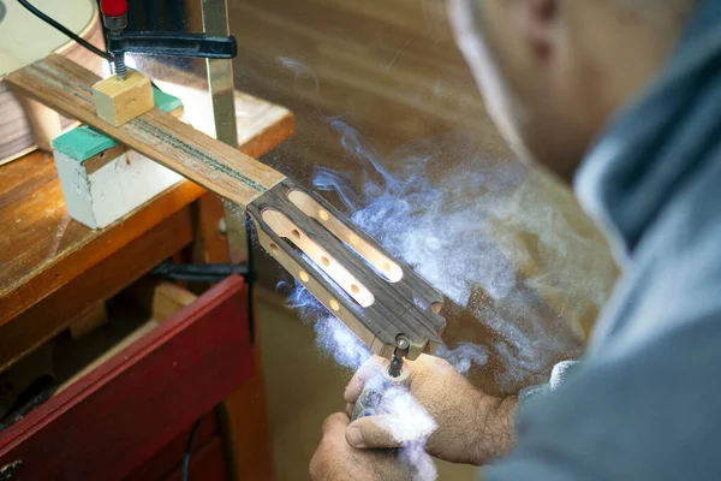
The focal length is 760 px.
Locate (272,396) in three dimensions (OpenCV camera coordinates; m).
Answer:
(-0.15, 0.27, 1.31)

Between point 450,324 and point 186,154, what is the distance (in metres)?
0.35

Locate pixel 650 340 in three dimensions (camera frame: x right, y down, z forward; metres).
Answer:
(0.11, 0.04, 0.29)

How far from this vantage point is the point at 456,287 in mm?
856

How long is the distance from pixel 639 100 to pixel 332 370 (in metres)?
0.78

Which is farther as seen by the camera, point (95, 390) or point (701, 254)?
point (95, 390)

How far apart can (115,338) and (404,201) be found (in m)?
0.50

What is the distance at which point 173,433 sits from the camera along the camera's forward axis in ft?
3.43

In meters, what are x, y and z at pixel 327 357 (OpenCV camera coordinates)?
(-0.04, 0.16, 1.02)

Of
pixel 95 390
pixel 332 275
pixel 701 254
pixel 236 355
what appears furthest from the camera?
pixel 236 355

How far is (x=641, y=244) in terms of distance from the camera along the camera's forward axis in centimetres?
32

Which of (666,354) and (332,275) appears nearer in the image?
(666,354)

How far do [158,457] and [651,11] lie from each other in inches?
40.6

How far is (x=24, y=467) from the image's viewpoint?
823 millimetres

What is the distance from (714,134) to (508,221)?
535 mm

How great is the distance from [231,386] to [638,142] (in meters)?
0.89

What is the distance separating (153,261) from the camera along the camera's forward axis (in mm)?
1019

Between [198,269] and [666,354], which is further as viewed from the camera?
[198,269]

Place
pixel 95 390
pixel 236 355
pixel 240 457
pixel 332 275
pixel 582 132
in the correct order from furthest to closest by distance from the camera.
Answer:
pixel 240 457 > pixel 236 355 > pixel 95 390 > pixel 332 275 > pixel 582 132

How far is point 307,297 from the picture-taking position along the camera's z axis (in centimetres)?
100

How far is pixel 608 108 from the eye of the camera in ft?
1.08

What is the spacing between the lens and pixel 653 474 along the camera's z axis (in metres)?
0.29

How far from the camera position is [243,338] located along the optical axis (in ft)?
3.48
